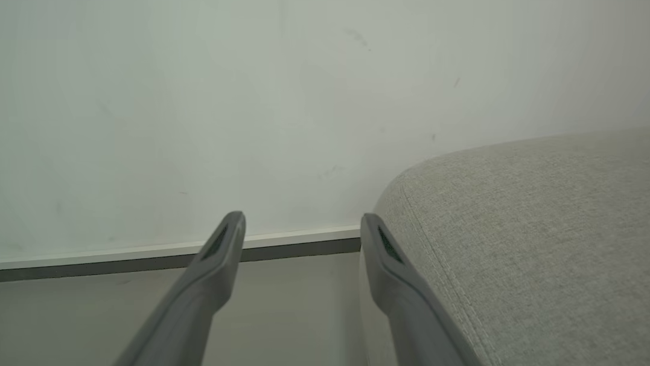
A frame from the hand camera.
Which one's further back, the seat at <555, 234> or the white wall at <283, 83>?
the white wall
